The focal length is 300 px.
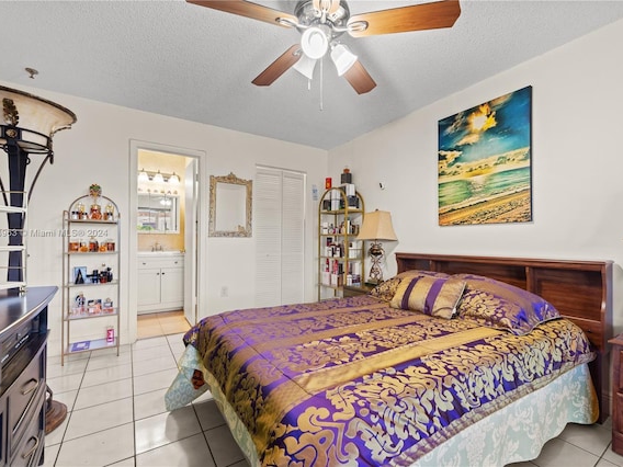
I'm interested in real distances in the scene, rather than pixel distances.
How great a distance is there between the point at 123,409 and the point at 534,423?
2.58 m

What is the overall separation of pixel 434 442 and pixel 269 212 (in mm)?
3585

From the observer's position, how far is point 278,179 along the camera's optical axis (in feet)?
14.4

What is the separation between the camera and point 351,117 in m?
3.46

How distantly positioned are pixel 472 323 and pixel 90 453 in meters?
2.40

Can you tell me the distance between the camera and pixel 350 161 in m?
4.28

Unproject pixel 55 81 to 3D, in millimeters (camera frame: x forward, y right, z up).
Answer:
(2778, -2352, 1398)

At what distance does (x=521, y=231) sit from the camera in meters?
2.40

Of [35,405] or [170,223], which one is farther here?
[170,223]

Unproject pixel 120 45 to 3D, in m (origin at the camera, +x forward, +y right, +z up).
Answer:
(2.23, -1.42, 1.40)

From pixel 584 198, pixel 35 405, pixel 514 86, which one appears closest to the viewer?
pixel 35 405

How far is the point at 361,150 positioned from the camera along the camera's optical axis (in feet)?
13.4

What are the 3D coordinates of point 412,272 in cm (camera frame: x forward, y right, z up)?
(272, 95, -36)

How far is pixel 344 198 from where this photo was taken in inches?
158

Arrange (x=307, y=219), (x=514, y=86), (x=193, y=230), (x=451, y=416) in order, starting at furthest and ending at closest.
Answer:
(x=307, y=219)
(x=193, y=230)
(x=514, y=86)
(x=451, y=416)

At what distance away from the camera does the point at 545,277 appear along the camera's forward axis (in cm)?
225

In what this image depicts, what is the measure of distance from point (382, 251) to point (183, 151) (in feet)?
8.92

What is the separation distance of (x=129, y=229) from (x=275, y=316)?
7.53 ft

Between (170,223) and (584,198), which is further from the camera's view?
(170,223)

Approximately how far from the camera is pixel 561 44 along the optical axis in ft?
7.07

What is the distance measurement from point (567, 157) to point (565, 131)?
200mm

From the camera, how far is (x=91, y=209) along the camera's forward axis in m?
3.12

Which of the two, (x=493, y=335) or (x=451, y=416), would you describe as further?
(x=493, y=335)
